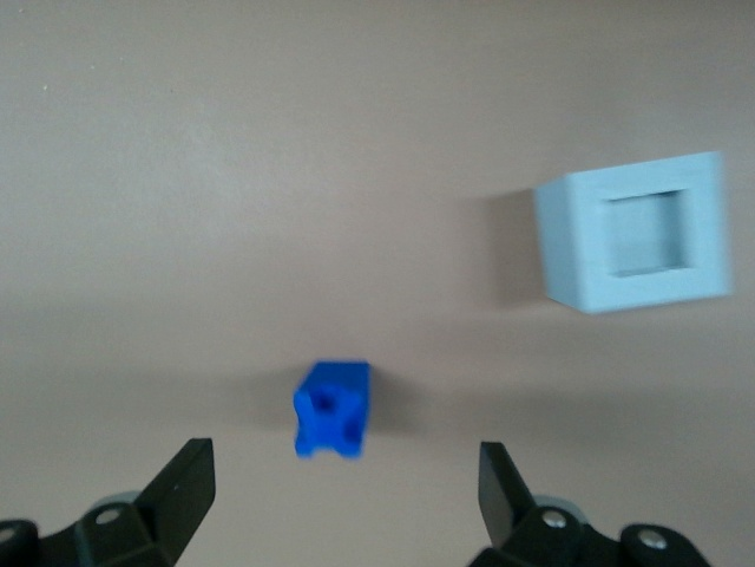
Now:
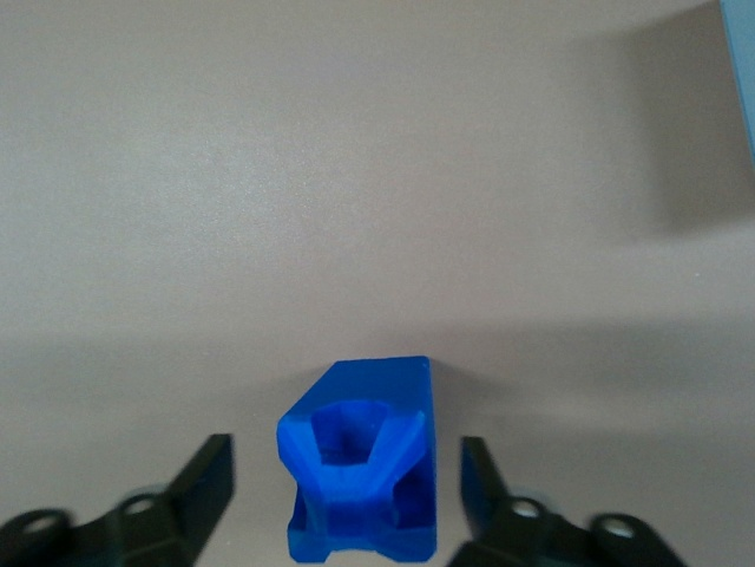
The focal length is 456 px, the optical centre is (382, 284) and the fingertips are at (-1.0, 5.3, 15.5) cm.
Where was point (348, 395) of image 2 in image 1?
[326, 382]
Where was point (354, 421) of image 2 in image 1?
[328, 394]
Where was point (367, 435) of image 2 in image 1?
[334, 400]
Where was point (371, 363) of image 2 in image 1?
[338, 365]
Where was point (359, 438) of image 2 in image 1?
[331, 403]
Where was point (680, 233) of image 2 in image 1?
[505, 307]
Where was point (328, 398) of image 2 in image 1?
[317, 383]
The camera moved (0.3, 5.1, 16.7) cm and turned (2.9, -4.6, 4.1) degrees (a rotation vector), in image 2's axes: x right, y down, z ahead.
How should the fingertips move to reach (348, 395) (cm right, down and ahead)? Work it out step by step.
Same point in image 1: (326, 382)
Lens distortion: small
Corrected for the turn = (326, 382) rotated by (-2.9, 4.6, -4.1) degrees = (370, 408)
Shift in x = 370 - 348 = 22 px
Pixels from centre = 370 - 382 = -12 px
Depth = (focal length * move right - pixels from centre * move ahead) / shift = (456 * 0.3 - (-12) * 16.7) / 22 = (136.8 - (-200.4)) / 22 = 337.2 / 22 = 15.3 cm
Right of the camera = (x - centre x) * depth / focal length = (348 - 382) * 15.3 / 456 = -1.1 cm
Down from the camera = (y - centre y) * depth / focal length = (395 - 284) * 15.3 / 456 = 3.7 cm
Offset = (right, down, depth) - fingertips = (-1.1, 3.7, 15.3) - (-1.0, 5.3, 15.5) = (-0.1, -1.6, -0.2) cm
Is that point where the fingertips would close? maybe
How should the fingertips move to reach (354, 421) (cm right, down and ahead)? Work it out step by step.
Same point in image 1: (328, 394)
Lens distortion: small
Corrected for the turn = (328, 394) rotated by (-2.9, 4.6, -4.1) degrees = (373, 420)
Shift in x = 373 - 354 = 19 px
Pixels from centre = 373 - 382 = -9 px
Depth = (focal length * move right - pixels from centre * move ahead) / shift = (456 * 0.3 - (-9) * 16.7) / 19 = (136.8 - (-150.3)) / 19 = 287.1 / 19 = 15.1 cm
Right of the camera = (x - centre x) * depth / focal length = (354 - 382) * 15.1 / 456 = -0.9 cm
Down from the camera = (y - centre y) * depth / focal length = (421 - 284) * 15.1 / 456 = 4.5 cm
Offset = (right, down, depth) - fingertips = (-0.9, 4.5, 15.1) - (-1.0, 5.3, 15.5) = (0.1, -0.8, -0.4) cm
Is that point where the fingertips would close? yes
